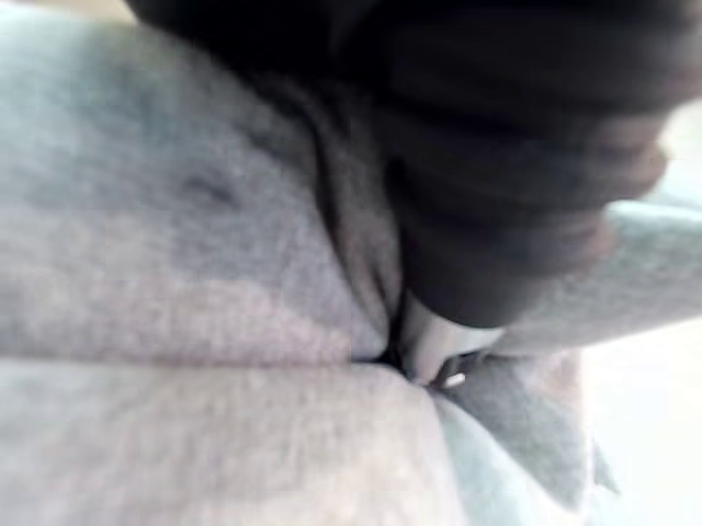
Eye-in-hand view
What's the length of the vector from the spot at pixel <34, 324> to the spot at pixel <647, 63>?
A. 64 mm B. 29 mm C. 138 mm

C

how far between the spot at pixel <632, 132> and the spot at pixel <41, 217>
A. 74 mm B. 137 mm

B

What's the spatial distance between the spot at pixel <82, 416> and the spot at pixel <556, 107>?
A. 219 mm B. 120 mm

B

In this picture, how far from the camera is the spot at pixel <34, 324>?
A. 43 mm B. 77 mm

B

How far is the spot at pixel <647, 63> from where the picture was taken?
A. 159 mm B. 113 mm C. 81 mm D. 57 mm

D

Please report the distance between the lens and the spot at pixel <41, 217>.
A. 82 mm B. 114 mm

A

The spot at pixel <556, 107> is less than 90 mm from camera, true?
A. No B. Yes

B

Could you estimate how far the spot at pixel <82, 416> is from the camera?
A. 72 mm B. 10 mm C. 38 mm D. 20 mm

A

